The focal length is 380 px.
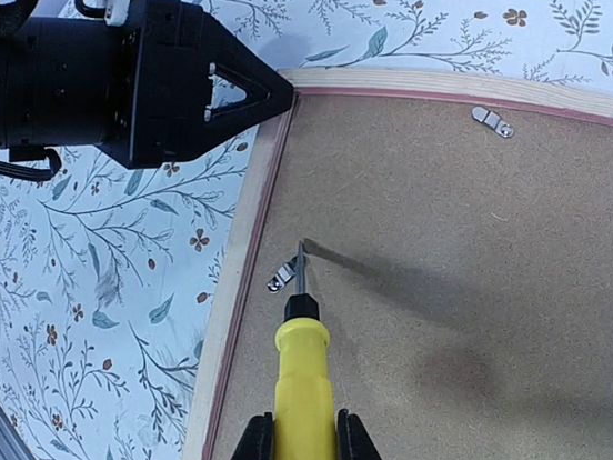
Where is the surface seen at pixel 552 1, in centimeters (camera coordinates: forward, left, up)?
(18.3, -16.3, 15.2)

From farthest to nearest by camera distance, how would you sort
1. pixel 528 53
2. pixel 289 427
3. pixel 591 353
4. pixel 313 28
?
pixel 313 28 → pixel 528 53 → pixel 591 353 → pixel 289 427

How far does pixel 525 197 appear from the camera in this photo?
0.16 m

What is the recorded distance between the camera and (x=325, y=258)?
0.609ft

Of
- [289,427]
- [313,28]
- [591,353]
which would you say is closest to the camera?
[289,427]

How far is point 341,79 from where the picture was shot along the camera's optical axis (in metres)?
0.20

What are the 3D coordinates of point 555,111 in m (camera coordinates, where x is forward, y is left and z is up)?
(0.156, -0.125, 0.060)

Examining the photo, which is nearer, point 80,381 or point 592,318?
point 592,318

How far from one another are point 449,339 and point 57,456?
0.33 meters

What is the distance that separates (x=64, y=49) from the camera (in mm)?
110

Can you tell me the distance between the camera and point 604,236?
13.8 cm

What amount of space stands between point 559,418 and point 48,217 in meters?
0.41

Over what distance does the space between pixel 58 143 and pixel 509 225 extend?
20.2cm

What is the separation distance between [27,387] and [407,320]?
1.131 feet

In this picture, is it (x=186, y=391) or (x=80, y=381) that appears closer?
(x=186, y=391)

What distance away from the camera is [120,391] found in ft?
0.74

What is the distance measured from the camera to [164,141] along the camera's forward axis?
0.13 m

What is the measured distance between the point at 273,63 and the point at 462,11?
0.13 meters

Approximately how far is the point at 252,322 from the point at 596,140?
0.661 ft

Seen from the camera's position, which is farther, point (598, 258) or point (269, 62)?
point (269, 62)

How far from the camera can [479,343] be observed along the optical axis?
150mm

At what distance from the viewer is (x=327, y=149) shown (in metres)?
0.20

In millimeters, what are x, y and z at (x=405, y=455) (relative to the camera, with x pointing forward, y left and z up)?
(149, -46, -103)
